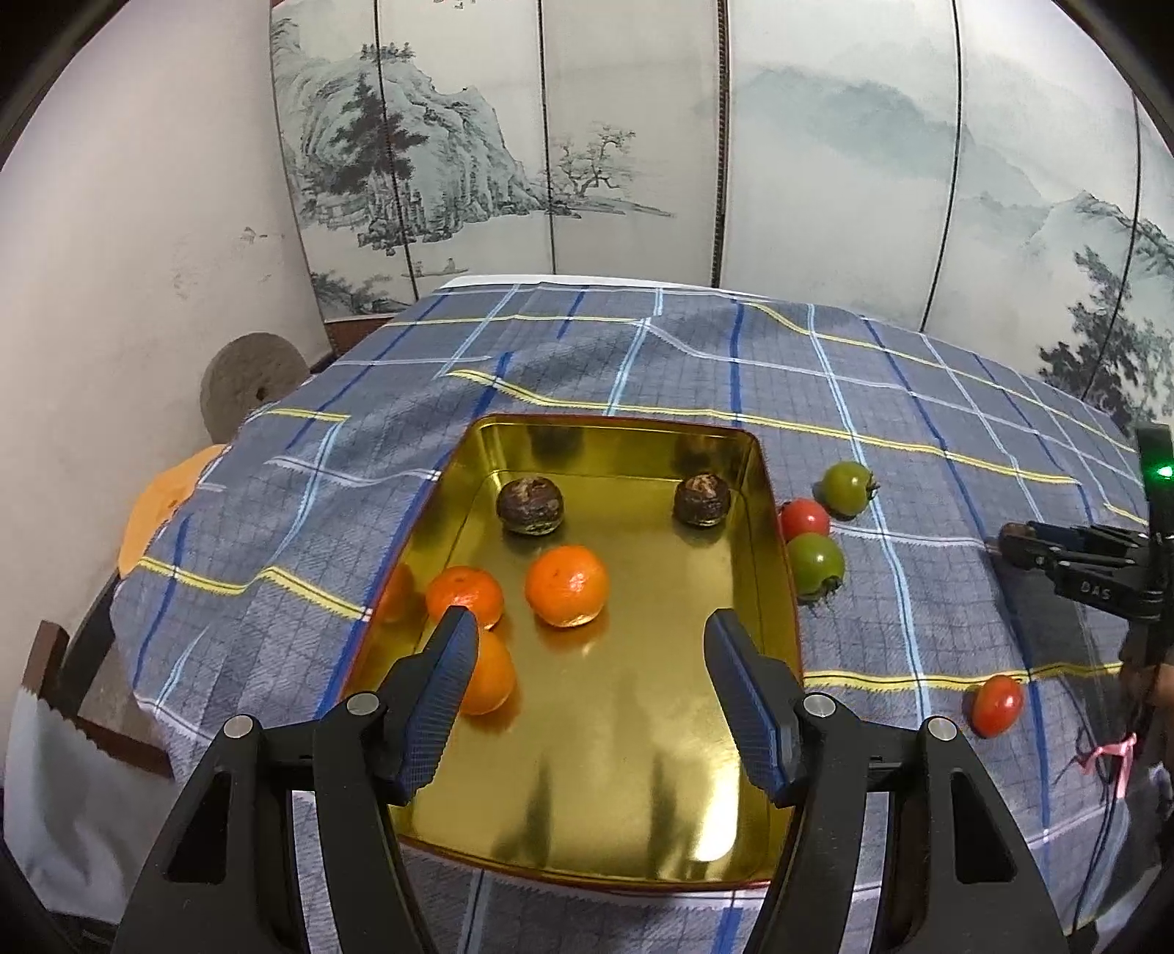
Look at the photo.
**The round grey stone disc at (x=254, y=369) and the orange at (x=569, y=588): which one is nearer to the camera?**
orange

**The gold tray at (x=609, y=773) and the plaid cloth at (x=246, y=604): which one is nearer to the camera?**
gold tray

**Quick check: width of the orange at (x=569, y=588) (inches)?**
1.6

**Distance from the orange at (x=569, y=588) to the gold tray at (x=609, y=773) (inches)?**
3.4

